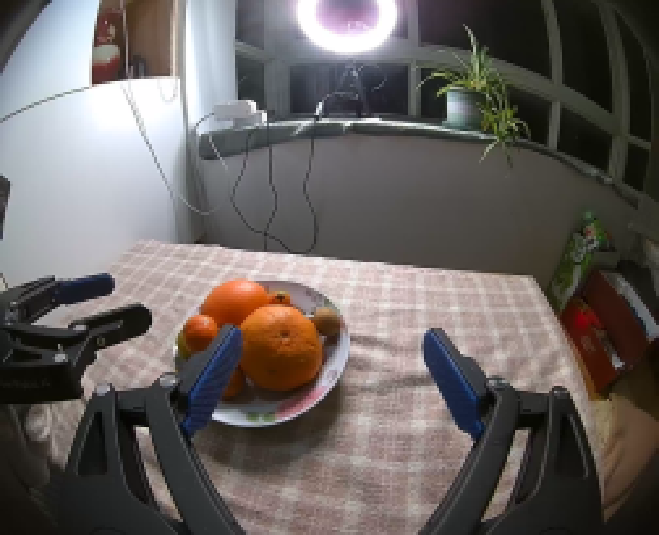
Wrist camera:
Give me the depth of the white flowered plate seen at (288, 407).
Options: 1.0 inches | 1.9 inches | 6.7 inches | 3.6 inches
6.7 inches
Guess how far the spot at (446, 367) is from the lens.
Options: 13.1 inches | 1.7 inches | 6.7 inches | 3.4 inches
3.4 inches
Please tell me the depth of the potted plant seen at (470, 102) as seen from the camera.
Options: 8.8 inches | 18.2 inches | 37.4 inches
18.2 inches
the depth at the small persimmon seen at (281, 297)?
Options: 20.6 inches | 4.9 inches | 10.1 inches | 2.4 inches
10.1 inches
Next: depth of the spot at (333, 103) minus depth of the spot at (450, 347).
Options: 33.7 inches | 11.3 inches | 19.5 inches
19.5 inches
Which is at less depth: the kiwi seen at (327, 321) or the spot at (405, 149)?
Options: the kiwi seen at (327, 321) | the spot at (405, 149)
the kiwi seen at (327, 321)
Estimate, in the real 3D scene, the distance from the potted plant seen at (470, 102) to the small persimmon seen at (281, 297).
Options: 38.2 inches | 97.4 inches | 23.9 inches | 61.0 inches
23.9 inches
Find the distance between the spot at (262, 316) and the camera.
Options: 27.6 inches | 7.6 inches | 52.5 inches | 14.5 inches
7.6 inches
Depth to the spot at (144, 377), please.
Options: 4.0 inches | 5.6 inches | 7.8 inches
7.8 inches
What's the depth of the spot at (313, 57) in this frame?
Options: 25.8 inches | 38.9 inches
38.9 inches
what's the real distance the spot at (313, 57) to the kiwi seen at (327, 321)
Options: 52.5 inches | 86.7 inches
52.5 inches
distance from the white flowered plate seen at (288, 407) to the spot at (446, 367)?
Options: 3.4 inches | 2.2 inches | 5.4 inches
5.4 inches
